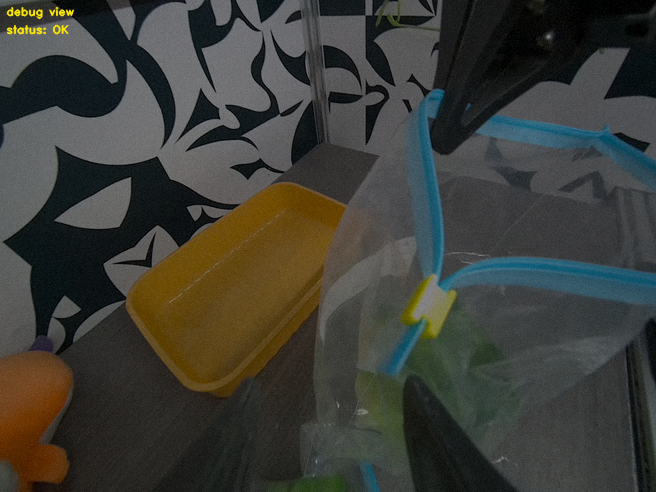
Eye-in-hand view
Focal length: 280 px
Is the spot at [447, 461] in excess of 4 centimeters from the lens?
yes

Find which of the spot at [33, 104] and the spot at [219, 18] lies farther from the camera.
the spot at [219, 18]

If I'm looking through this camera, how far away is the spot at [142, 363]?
41.2 centimeters

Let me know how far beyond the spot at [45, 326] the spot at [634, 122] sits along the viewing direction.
7.8 centimeters

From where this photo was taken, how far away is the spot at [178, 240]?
56.3 centimeters

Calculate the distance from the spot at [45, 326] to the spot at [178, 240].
22.7 centimeters

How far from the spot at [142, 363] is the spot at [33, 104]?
35.4 centimeters

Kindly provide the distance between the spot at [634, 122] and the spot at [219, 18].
79.2 centimeters

